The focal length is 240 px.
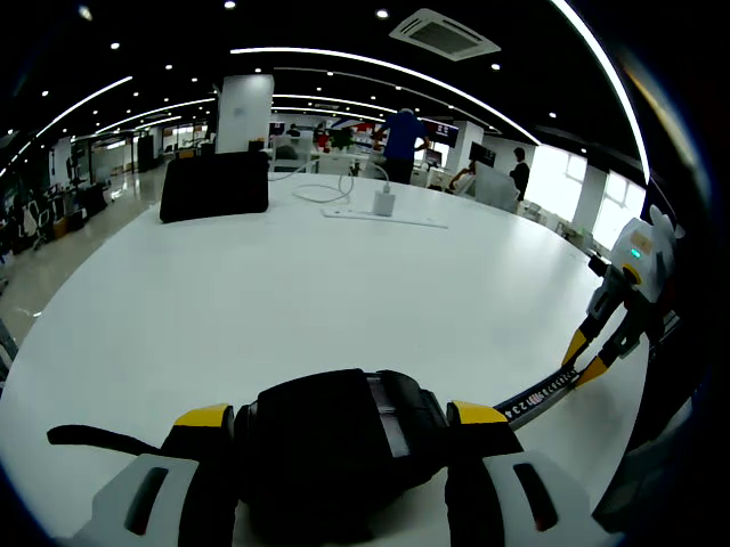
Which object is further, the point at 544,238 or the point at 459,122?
the point at 459,122

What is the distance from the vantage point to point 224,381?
145 millimetres

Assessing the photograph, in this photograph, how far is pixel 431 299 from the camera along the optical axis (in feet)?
0.889

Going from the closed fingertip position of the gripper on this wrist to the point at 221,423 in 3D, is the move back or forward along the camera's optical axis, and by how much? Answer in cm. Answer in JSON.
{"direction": "back", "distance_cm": 4.1}

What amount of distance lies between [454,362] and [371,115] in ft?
22.529

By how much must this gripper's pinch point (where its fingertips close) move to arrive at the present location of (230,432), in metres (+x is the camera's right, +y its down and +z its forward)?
(-0.050, -0.003, -0.043)

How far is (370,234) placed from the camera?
1.347ft

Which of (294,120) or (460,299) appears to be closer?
(460,299)

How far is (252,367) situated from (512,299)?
34.8 centimetres

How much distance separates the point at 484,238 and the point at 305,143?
2795mm

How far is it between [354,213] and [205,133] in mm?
5987

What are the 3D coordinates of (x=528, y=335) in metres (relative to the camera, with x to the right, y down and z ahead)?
(0.217, 0.058, 0.236)

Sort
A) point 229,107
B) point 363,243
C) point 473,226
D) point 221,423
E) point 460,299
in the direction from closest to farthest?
point 221,423 < point 460,299 < point 363,243 < point 473,226 < point 229,107

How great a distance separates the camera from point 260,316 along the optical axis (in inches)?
8.14

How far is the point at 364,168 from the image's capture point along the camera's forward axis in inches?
128.78

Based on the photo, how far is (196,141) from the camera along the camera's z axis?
163.61 inches

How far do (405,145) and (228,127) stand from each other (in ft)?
13.303

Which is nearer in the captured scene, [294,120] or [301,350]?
[301,350]

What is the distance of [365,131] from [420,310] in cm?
622.1

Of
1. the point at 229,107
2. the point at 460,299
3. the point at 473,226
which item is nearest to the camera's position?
the point at 460,299

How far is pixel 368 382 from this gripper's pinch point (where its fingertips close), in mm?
54

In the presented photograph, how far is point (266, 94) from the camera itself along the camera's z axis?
12.754 ft

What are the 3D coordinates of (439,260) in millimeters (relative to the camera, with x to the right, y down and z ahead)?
(141, -44, 371)

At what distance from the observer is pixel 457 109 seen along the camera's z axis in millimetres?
4034

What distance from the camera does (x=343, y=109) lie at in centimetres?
517.0

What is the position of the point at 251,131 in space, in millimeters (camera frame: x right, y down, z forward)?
(-2230, -3483, 4256)

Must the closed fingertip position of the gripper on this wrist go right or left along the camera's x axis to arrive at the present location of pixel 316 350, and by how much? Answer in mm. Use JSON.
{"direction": "left", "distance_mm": 31}
